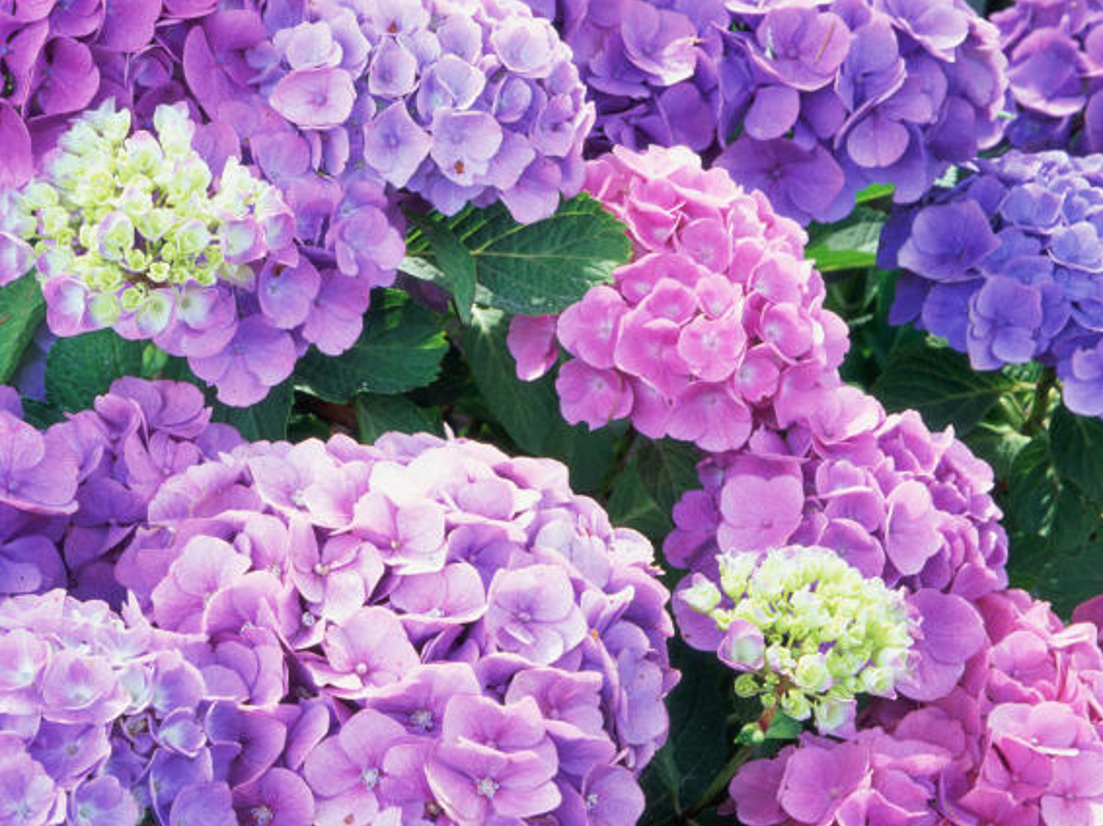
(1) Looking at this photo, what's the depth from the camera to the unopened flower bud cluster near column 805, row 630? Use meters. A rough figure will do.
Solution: It's roughly 0.82m from the lens.
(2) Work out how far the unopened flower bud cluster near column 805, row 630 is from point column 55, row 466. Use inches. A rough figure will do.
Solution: Around 10in.
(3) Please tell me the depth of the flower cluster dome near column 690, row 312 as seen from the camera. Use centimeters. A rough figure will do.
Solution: It's roughly 90cm from the lens.
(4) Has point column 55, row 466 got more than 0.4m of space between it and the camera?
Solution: Yes
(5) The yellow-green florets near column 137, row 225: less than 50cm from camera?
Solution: No
